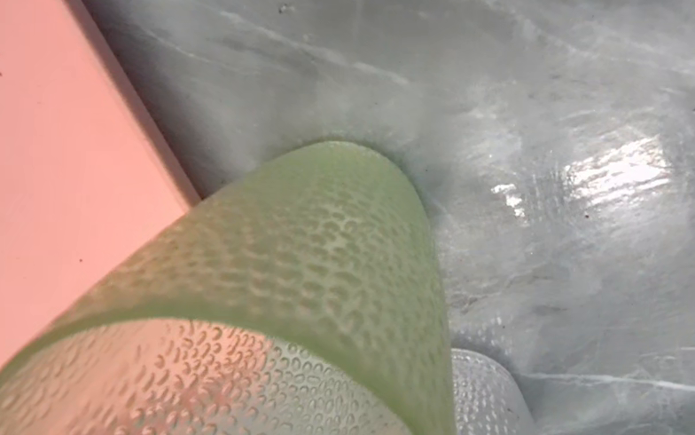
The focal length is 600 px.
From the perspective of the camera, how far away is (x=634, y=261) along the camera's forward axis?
0.174 metres

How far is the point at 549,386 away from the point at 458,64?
0.360 feet

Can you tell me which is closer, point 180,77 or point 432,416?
point 432,416

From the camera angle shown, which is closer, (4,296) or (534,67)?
(534,67)

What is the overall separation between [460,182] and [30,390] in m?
0.112

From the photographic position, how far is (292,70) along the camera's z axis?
0.566ft

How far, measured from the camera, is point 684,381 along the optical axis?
189mm

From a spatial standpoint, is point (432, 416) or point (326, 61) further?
point (326, 61)

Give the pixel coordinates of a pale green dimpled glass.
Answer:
(206, 421)

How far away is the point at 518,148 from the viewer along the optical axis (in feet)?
0.551

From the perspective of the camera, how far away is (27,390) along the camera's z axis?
0.111m

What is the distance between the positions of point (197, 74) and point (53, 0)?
0.036 m

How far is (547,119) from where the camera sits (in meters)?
0.162

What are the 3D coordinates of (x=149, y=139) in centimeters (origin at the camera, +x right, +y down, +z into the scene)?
(-5.1, -2.0, 17.7)

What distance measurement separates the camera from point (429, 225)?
0.183 metres

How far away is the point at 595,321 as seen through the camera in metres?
0.186

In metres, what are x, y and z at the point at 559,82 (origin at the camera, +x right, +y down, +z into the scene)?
(0.059, -0.035, 0.157)

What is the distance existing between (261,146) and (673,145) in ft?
0.395
